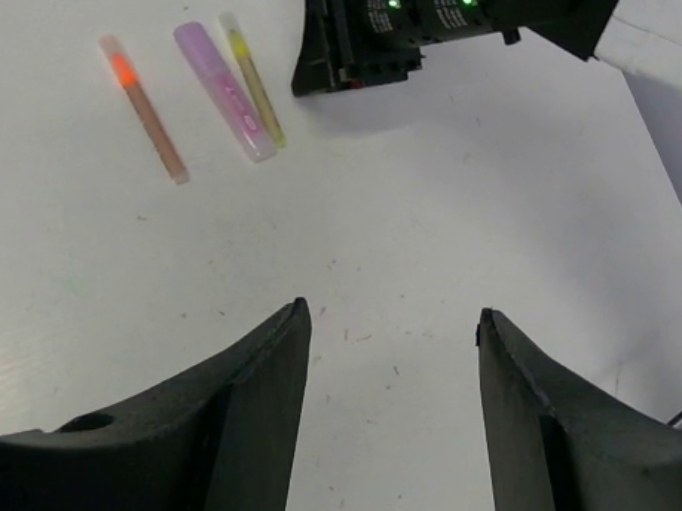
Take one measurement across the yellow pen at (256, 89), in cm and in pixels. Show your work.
Physical size ≈ 12.5 cm
Opposite edges: (225, 13), (281, 147)
Apparent size = √((281 − 225)² + (147 − 13)²) = 145 px
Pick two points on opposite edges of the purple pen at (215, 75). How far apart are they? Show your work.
Physical size ≈ 11.9 cm
Opposite edges: (184, 25), (267, 158)
Apparent size = √((267 − 184)² + (158 − 25)²) = 157 px
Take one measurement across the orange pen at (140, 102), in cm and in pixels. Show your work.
Physical size ≈ 12.5 cm
Opposite edges: (106, 36), (183, 183)
Apparent size = √((183 − 106)² + (183 − 36)²) = 166 px
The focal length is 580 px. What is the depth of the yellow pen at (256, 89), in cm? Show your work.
Depth = focal length × physical size / apparent size = 580 × 12.5 / 145 = 50.0 cm
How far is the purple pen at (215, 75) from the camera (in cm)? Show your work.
Depth = focal length × physical size / apparent size = 580 × 11.9 / 157 = 44.0 cm
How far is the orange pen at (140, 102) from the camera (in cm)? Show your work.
Depth = focal length × physical size / apparent size = 580 × 12.5 / 166 = 43.7 cm
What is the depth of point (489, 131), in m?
0.602
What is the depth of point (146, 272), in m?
0.404
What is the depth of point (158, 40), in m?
0.451
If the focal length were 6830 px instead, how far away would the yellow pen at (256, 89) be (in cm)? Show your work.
Depth = focal length × physical size / apparent size = 6830 × 12.5 / 145 = 588.8 cm
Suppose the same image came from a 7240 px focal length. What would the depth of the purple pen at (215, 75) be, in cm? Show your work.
Depth = focal length × physical size / apparent size = 7240 × 11.9 / 157 = 548.8 cm
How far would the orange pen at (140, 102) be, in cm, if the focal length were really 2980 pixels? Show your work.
Depth = focal length × physical size / apparent size = 2980 × 12.5 / 166 = 224.4 cm
